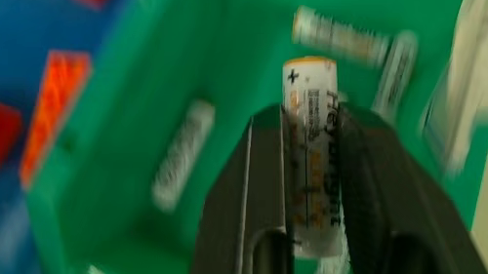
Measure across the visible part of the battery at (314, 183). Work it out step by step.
Actual size ≈ 4.6 cm
Edge pixels: (308, 56), (319, 257)
Size in the image = √((319 - 308)² + (257 - 56)²) = 201 px
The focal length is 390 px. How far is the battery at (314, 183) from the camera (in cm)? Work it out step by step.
Depth = focal length × actual size / size in the image = 390 × 4.6 / 201 = 8.9 cm
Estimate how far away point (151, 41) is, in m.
0.14
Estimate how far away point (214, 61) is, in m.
0.21
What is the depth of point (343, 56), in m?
0.21
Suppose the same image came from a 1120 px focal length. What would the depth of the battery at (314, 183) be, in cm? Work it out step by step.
Depth = focal length × actual size / size in the image = 1120 × 4.6 / 201 = 25.6 cm
